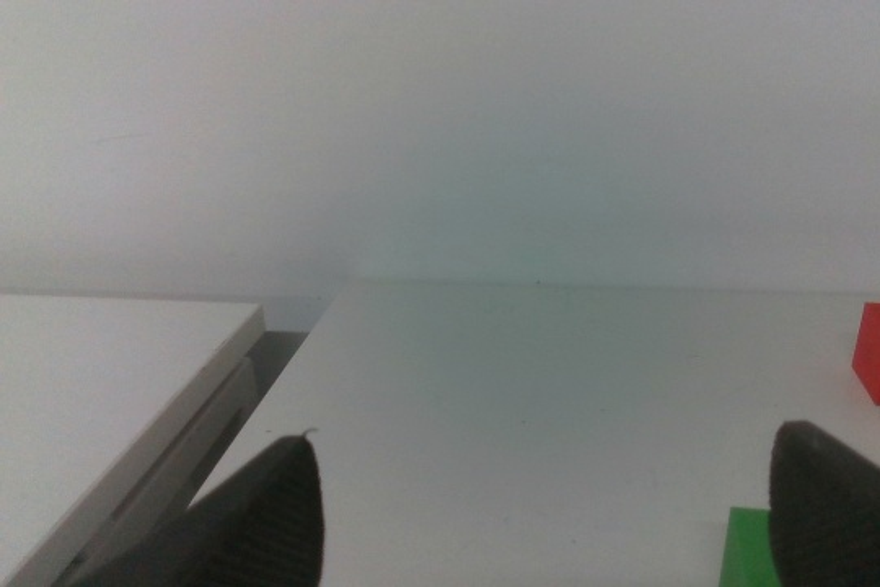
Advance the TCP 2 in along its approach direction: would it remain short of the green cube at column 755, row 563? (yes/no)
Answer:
yes
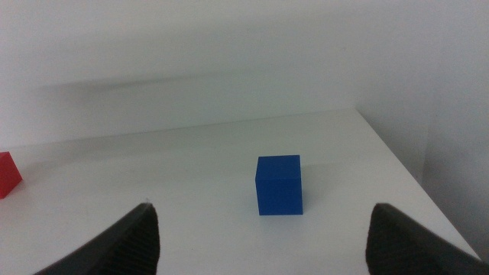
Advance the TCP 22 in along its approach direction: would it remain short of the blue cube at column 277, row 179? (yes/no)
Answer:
no
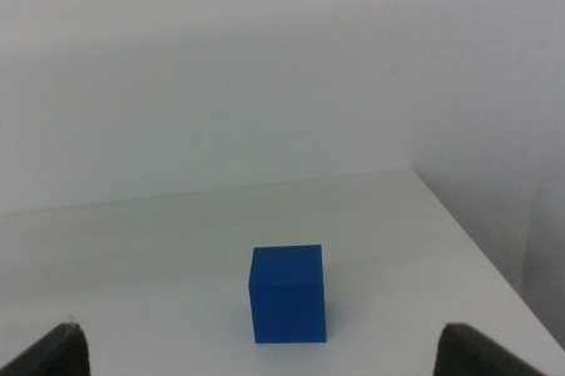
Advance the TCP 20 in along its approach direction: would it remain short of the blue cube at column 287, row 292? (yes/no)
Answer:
no
